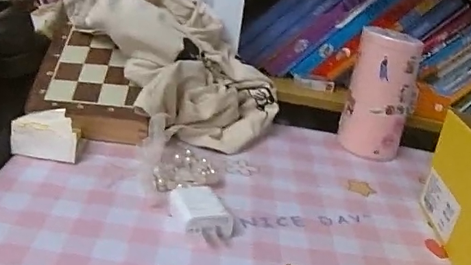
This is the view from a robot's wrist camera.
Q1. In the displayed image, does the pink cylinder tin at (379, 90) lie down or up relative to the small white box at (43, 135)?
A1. Up

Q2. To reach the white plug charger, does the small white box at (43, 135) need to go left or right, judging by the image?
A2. Right

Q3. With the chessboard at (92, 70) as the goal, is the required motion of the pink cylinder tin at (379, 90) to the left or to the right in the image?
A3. Left

